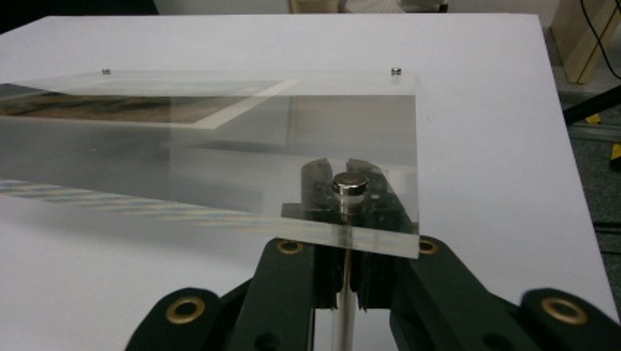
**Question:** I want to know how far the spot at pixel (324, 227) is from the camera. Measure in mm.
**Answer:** roughly 77 millimetres

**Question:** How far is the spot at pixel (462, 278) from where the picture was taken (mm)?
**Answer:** roughly 62 millimetres

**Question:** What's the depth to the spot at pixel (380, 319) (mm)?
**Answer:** roughly 134 millimetres

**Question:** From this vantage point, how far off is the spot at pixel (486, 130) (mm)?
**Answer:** roughly 212 millimetres

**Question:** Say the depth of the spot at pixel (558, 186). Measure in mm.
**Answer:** roughly 173 millimetres

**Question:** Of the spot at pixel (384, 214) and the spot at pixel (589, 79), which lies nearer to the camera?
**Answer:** the spot at pixel (384, 214)

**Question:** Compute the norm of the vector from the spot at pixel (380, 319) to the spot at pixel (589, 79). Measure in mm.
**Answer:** roughly 1970 millimetres

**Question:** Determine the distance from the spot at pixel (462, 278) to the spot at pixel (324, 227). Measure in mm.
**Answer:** roughly 31 millimetres

